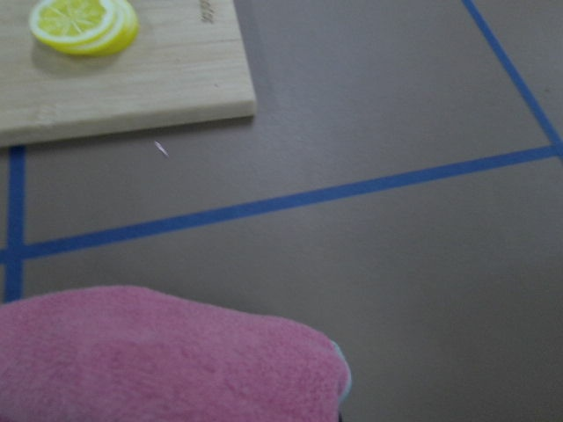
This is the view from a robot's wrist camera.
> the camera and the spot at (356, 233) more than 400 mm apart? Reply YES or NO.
NO
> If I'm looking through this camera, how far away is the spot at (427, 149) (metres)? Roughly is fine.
0.31 m
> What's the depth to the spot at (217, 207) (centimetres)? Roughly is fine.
27 cm
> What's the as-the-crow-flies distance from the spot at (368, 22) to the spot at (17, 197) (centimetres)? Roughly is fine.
31 cm
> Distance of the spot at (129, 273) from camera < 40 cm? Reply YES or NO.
YES
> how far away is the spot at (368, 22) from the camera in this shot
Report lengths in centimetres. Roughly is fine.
36 cm
